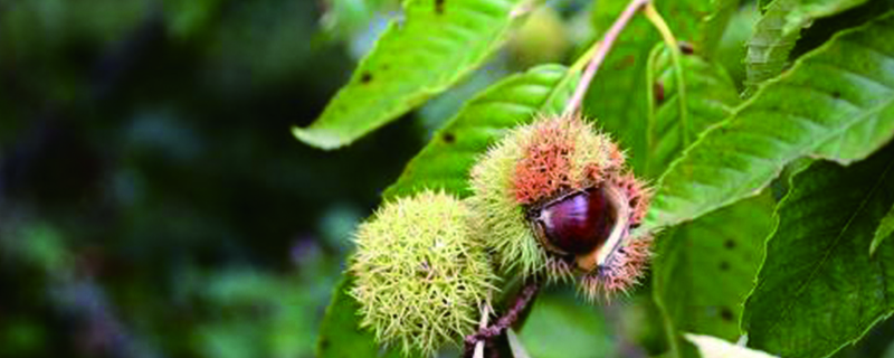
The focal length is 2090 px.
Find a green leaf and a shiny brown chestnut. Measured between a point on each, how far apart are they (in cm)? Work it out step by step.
Green leaf: at (484, 128), depth ≈ 73.3 cm
Shiny brown chestnut: at (577, 222), depth ≈ 64.6 cm
Offset in the image plane ≈ 4.1 cm
Depth offset = 73.3 − 64.6 = 8.7 cm
Straight-line distance = √(offset in the image plane² + depth offset²) = √(4.1² + 8.7²) = 9.6 cm
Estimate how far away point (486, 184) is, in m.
0.667
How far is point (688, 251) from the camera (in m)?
0.756
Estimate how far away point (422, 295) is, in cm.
65.9
